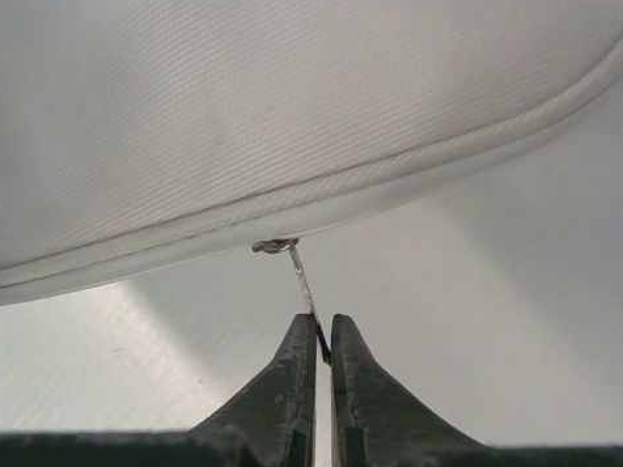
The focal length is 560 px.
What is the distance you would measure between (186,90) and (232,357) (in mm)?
116

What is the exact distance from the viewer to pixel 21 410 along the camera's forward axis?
0.263m

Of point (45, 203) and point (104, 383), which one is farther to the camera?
point (104, 383)

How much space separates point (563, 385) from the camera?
0.673 feet

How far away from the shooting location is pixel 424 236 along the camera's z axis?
21.4 cm

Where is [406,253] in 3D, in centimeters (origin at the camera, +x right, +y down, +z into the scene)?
(3.7, 0.8, 21.6)

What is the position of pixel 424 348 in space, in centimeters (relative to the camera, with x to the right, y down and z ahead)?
(4.4, 4.5, 21.7)

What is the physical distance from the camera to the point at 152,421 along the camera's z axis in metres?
0.247

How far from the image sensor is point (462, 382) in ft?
0.703

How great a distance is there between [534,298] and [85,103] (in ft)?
0.552

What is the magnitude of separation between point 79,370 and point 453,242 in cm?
17.4

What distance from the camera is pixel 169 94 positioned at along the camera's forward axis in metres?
0.170

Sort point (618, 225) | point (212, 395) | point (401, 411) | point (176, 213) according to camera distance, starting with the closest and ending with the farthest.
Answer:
point (401, 411) → point (176, 213) → point (618, 225) → point (212, 395)

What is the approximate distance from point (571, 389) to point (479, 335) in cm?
3.9

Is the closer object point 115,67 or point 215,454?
point 215,454

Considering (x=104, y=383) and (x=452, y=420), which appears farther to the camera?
(x=104, y=383)

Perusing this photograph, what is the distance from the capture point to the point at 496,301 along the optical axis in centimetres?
20.9

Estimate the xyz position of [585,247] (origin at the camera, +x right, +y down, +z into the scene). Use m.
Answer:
(0.100, 0.005, 0.201)

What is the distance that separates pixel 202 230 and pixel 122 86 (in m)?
0.052

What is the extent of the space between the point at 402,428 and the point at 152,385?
0.638ft

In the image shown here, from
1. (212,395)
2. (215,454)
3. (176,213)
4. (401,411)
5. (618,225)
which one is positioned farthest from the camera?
(212,395)

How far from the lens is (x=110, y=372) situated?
25.1 centimetres

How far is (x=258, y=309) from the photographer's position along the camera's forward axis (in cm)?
23.2
